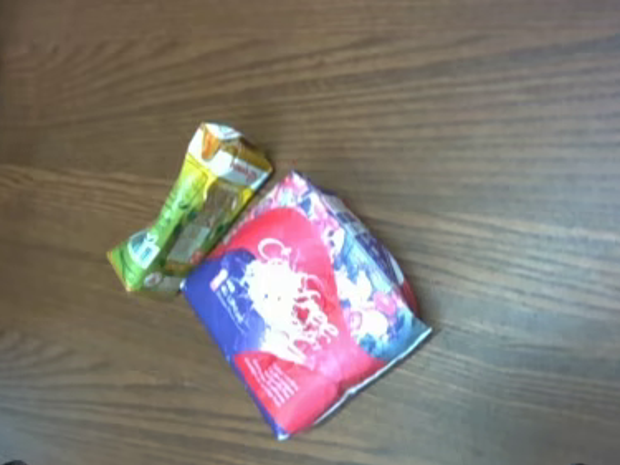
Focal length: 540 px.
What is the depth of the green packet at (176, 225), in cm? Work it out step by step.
True span ~ 13.9 cm
Endpoints: (126, 289), (244, 139)
Apparent span = sqrt((244 - 126)**2 + (289 - 139)**2) = 191 px
Distance from the camera = focal length * true span / apparent span = 540 * 13.9 / 191 = 39.3 cm
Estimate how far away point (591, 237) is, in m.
0.319
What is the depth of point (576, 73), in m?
0.327
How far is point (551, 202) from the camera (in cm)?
33.0
